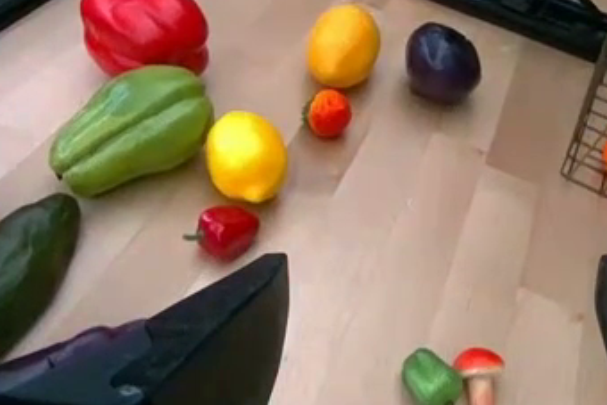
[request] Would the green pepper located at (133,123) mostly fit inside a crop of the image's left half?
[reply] Yes
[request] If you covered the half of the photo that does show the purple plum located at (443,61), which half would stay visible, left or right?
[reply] Left
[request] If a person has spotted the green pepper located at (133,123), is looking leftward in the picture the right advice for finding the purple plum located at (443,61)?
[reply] No
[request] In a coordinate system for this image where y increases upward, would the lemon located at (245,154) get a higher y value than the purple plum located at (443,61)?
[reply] No
